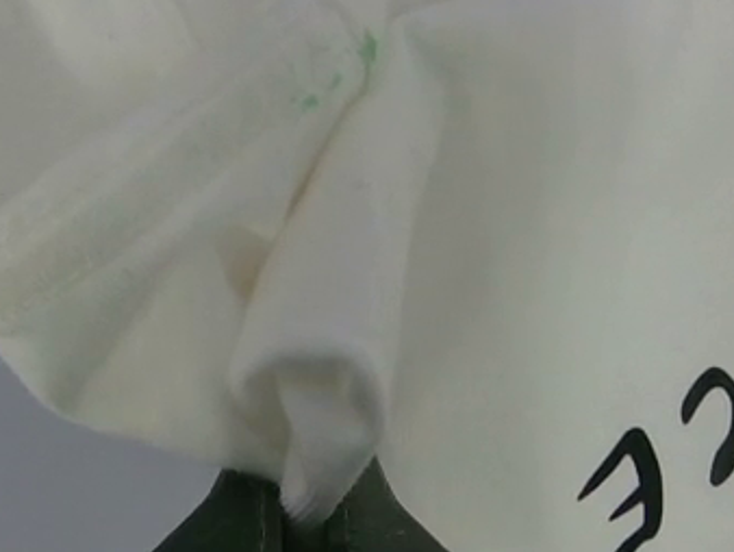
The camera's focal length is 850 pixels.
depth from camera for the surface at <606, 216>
It's 17.9 centimetres away.
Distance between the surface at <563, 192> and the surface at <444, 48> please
roughly 3.9 centimetres
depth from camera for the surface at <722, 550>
Close to 20.7 centimetres.
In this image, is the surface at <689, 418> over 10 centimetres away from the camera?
Yes
